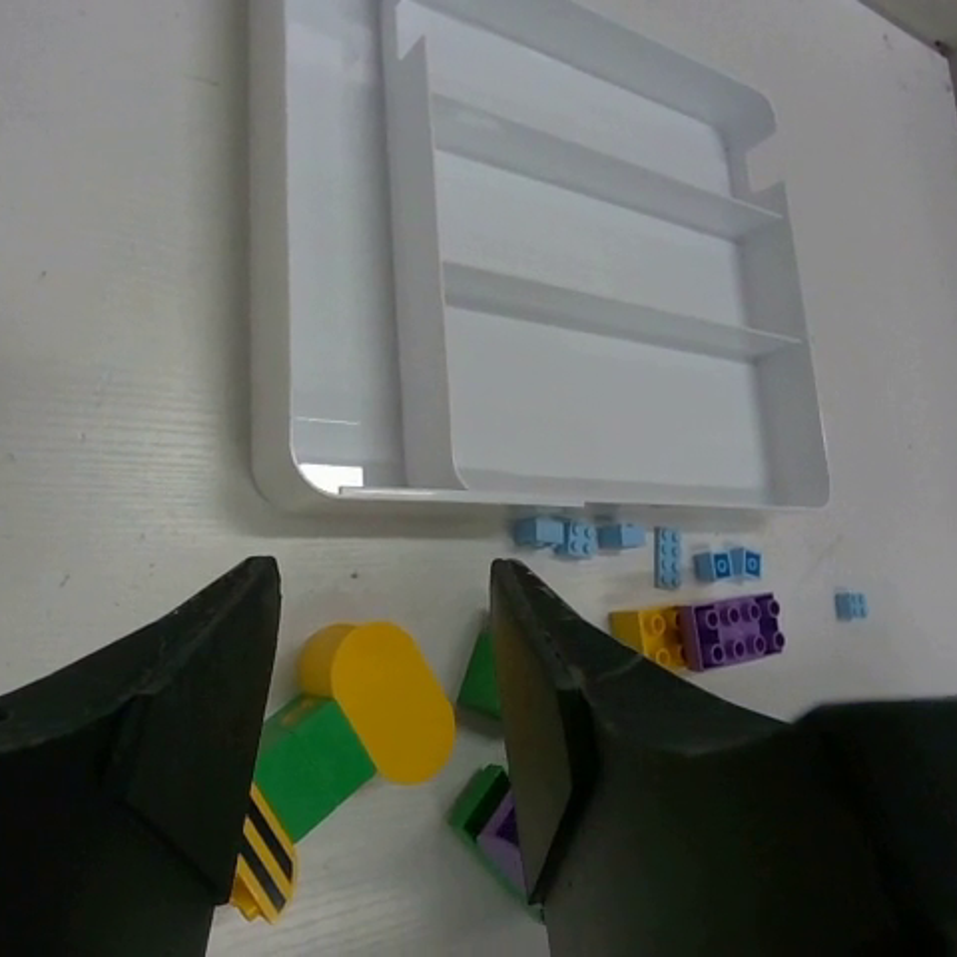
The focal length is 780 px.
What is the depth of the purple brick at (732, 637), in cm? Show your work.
Real size: about 3.0 cm
Edge pixels: (726, 600), (737, 663)
Size in the image = sqrt((737 - 726)^2 + (663 - 600)^2) = 64 px
Distance from the camera = focal length * real size / size in the image = 780 * 3.0 / 64 = 36.6 cm
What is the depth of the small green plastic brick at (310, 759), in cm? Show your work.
Real size: about 3.7 cm
Edge pixels: (262, 792), (353, 731)
Size in the image = sqrt((353 - 262)^2 + (792 - 731)^2) = 110 px
Distance from the camera = focal length * real size / size in the image = 780 * 3.7 / 110 = 26.2 cm
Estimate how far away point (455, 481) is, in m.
0.306
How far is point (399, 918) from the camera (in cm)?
30.6
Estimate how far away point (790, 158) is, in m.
0.552
